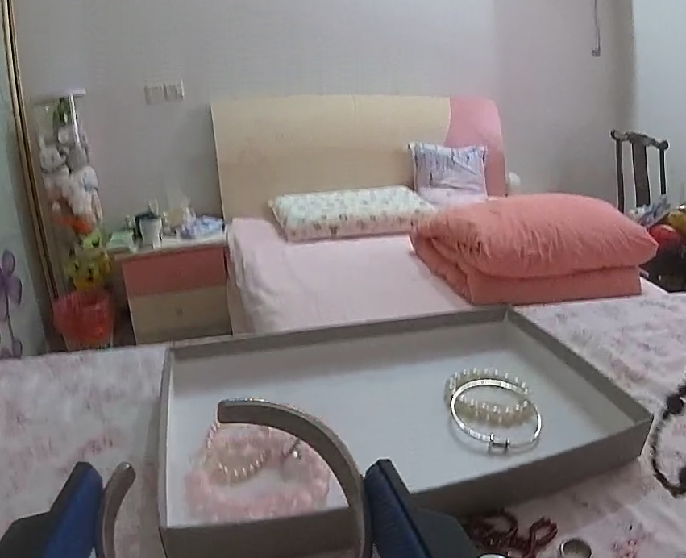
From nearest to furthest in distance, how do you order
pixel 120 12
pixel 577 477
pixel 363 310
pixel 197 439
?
pixel 577 477, pixel 197 439, pixel 363 310, pixel 120 12

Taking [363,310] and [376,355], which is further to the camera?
[363,310]

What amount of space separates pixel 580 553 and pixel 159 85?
2.271 m

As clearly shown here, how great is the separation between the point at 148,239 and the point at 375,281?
100.4cm

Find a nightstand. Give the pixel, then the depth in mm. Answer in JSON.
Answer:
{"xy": [173, 291], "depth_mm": 1951}

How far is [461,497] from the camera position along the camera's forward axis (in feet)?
0.792

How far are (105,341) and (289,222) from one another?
890 millimetres

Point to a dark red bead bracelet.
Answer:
(512,537)

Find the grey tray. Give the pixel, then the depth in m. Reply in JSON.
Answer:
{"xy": [254, 543], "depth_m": 0.213}

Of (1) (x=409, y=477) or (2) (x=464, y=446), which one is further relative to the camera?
(2) (x=464, y=446)

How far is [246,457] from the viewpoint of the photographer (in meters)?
0.294

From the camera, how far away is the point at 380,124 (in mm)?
2293

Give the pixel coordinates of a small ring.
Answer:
(576, 553)

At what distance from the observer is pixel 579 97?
2.657 metres

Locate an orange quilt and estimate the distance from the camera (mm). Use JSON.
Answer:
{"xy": [536, 251], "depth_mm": 1292}

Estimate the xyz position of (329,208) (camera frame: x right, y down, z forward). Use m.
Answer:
(-0.050, -0.287, 2.015)

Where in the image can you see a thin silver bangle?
[492,404]

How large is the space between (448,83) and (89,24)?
5.732 feet

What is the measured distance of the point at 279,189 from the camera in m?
2.229

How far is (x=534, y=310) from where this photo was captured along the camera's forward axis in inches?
21.46

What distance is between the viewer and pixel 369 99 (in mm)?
2255

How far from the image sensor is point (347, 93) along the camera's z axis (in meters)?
2.275

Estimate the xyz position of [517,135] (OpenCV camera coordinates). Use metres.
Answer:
(1.005, -0.816, 2.597)
